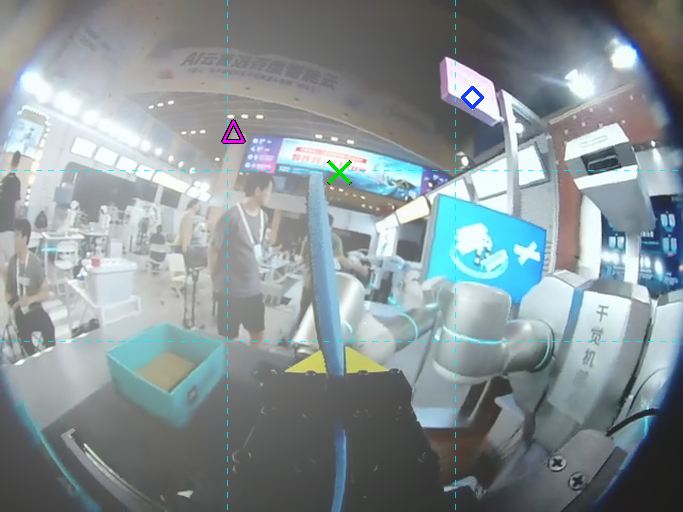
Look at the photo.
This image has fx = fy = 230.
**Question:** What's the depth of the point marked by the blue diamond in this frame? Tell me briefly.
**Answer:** Looks like 4.5ft.

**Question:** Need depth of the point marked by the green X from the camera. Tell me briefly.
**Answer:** About 21.3ft from the camera.

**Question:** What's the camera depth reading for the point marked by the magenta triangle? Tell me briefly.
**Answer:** Maybe 19.5ft.

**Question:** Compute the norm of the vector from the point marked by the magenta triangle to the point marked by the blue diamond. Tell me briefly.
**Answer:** It's about 23.4ft.

